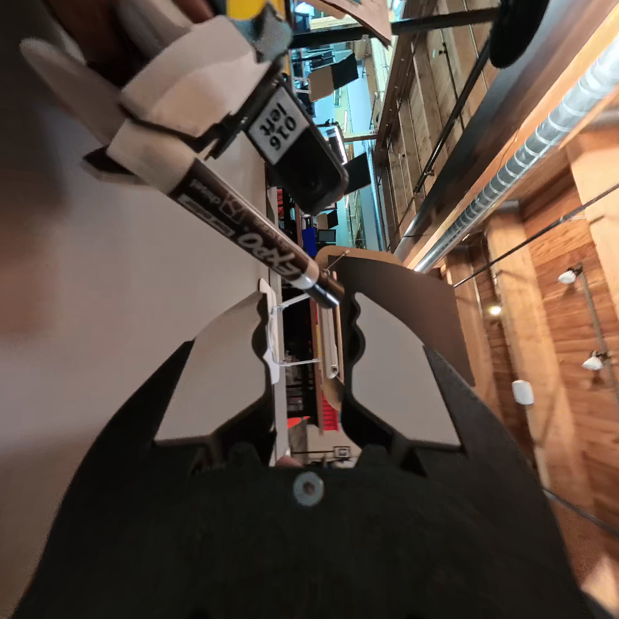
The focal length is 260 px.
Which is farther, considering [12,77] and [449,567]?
[12,77]

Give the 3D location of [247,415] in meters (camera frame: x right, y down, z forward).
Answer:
(-0.016, 0.028, 0.069)

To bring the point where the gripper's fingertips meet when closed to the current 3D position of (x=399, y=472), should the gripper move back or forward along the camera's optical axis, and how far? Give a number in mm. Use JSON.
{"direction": "back", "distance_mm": 92}

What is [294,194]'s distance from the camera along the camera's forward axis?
20.8cm

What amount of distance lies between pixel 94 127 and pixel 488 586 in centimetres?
15.9

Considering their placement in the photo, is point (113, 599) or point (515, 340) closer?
point (113, 599)

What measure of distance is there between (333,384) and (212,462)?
1.397 ft

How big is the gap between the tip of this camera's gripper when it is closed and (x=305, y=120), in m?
0.13

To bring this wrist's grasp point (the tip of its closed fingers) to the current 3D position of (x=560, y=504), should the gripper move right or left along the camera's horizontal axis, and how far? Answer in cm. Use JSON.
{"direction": "right", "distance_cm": 272.7}

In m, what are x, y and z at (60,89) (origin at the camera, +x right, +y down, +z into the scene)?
(-0.088, -0.078, 0.092)

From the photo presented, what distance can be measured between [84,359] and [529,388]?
3.87 metres

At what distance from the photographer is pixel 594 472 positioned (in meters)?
2.66

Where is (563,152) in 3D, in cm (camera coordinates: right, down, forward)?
(255.8, -157.8, 261.4)

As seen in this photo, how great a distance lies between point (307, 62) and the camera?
10.360ft

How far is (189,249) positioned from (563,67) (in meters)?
3.38

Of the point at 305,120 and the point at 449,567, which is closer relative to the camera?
the point at 449,567

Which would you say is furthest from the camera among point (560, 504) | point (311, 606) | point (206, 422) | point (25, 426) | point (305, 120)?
point (560, 504)

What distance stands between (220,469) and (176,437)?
17 millimetres

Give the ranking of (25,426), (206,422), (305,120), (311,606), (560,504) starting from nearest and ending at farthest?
(311,606) → (206,422) → (25,426) → (305,120) → (560,504)

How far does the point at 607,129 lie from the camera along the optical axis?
215.0 cm

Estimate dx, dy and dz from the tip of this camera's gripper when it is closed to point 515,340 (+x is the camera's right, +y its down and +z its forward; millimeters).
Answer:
(2481, 381, 2974)

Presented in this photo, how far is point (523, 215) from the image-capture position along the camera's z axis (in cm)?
330.6

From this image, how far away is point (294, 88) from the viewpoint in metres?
2.45

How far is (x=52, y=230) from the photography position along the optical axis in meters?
0.13

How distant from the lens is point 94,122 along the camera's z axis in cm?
9.3

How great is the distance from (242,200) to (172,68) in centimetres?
4.0

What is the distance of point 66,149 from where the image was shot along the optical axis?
141 mm
